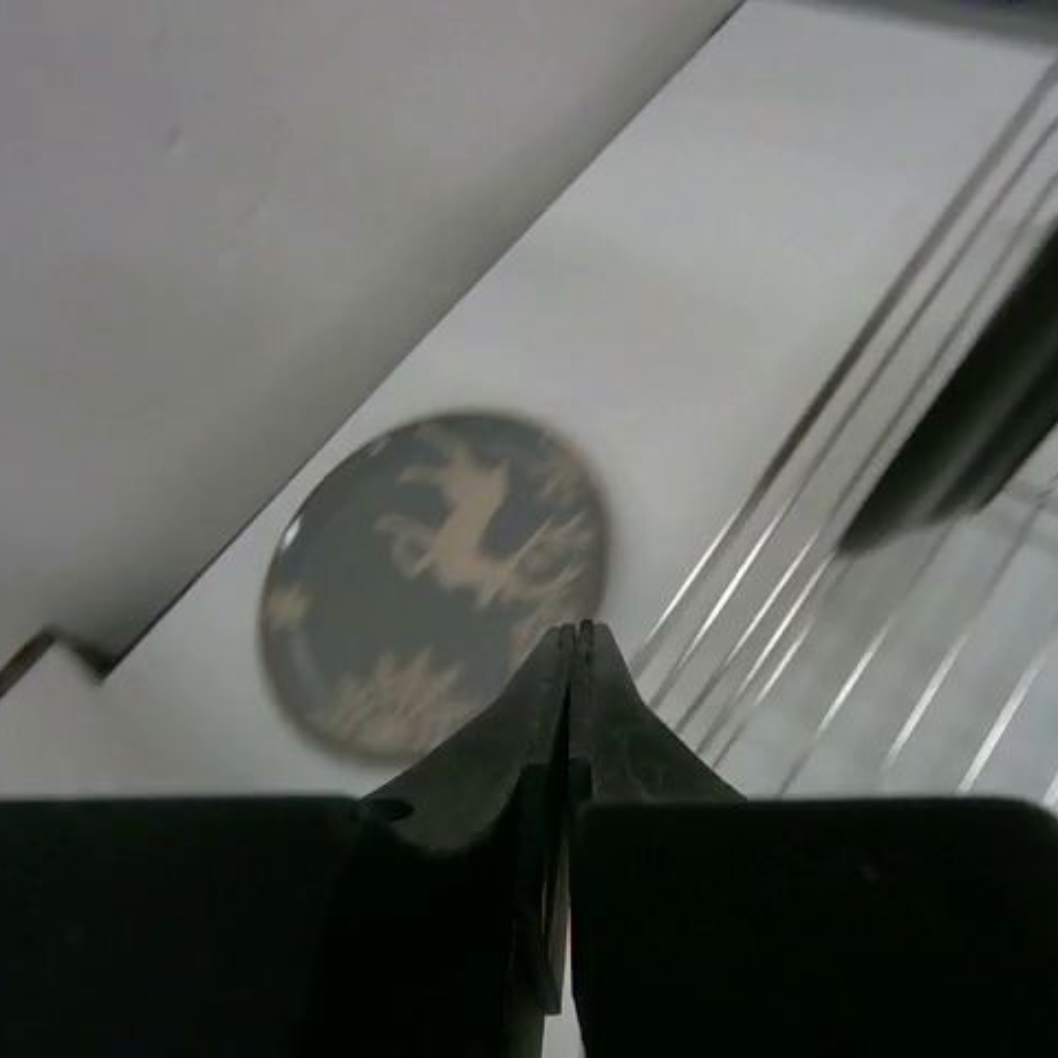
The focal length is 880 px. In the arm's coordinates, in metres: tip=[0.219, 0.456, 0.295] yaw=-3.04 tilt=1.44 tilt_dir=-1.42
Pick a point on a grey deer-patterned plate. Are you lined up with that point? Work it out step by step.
Grey deer-patterned plate: at (452, 541)
Where the gripper would land if it went straight down: (800, 904)
Offset right in the image ≈ -0.172 m
Offset up in the image ≈ 0.203 m
Image right, in the arm's axes = (cos(yaw), sin(yaw)) = (cos(-3.04), sin(-3.04)) = (-0.995, -0.101)
Image up, in the arm's axes = (-sin(yaw), cos(yaw)) = (0.101, -0.995)
Move = offset right × image right + offset up × image up = -0.172 × (-0.995, -0.101) + 0.203 × (0.101, -0.995) = (0.192, -0.185) m
New position = tip + move = (0.219, 0.456) + (0.192, -0.185) = (0.411, 0.271) m
Length of the move = √(0.192² + (-0.185)²) = 0.267 m
Lined up (within 0.02 m)? 0.267 ≥ 0.02, so no
